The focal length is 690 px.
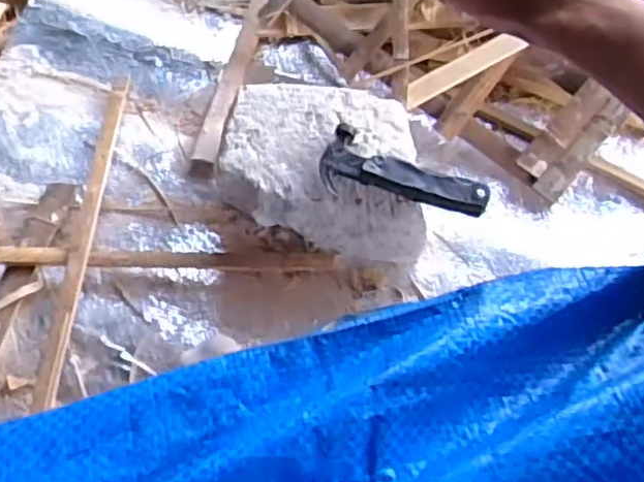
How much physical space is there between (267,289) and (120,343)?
0.148 metres

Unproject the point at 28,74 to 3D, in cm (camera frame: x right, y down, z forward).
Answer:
(-35.9, -20.4, 83.4)

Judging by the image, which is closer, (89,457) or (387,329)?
(89,457)

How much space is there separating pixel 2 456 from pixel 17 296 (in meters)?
0.471

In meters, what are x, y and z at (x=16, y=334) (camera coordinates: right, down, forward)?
(-0.296, 0.089, 0.687)

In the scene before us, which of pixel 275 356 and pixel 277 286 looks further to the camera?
pixel 277 286

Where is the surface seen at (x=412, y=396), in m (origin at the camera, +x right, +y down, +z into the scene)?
(0.034, 0.058, 0.266)

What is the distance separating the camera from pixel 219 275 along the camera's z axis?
0.705 metres

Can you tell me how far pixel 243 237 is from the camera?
2.379ft

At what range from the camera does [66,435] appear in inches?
10.53

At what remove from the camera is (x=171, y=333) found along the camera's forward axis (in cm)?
68.3

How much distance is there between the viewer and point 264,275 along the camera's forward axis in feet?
2.301

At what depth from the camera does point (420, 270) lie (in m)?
0.709

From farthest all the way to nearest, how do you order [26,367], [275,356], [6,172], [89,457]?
[6,172] → [26,367] → [275,356] → [89,457]

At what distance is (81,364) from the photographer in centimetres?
69.1

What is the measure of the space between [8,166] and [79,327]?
0.217 meters

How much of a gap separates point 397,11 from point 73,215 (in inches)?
16.07

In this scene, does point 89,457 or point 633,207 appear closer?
point 89,457

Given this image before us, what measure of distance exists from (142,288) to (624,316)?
1.686 ft

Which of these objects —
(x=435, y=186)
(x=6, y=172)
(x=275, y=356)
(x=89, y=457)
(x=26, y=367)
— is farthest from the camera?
(x=6, y=172)

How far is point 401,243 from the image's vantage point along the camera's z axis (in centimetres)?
65.4

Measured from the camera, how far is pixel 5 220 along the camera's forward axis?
74.7 cm

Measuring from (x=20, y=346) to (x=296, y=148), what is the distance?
0.327m
